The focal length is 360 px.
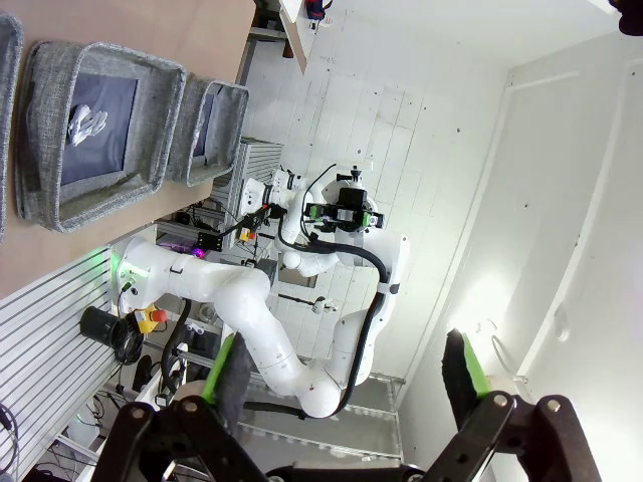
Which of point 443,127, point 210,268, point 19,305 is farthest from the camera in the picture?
point 443,127

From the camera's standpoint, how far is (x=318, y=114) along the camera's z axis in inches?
137.58

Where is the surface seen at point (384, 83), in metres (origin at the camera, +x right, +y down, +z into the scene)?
(0.590, -1.634, 3.372)

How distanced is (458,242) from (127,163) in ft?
12.05

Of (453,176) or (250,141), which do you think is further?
(453,176)

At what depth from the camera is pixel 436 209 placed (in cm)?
367.5

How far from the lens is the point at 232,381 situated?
0.12 meters

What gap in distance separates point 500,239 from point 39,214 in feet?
10.34

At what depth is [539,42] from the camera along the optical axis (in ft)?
7.98

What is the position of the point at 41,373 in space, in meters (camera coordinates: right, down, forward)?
(-0.610, 0.272, 0.576)

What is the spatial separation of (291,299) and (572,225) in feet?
8.56

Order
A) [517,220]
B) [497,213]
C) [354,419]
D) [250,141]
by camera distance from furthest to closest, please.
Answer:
[354,419], [497,213], [517,220], [250,141]

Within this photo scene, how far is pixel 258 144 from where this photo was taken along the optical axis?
216.4cm

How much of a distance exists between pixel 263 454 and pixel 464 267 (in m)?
2.70

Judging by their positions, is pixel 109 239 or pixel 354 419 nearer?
pixel 109 239

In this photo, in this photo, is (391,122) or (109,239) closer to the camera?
(109,239)

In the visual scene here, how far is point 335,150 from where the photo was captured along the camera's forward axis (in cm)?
357.7

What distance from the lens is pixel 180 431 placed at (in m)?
0.09

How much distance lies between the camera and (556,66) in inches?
93.07

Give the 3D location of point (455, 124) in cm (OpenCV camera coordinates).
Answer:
(133.7, -126.1, 343.4)

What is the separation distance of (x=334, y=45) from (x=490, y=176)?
6.756ft

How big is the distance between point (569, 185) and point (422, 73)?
6.439 ft

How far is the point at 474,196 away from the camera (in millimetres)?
3607
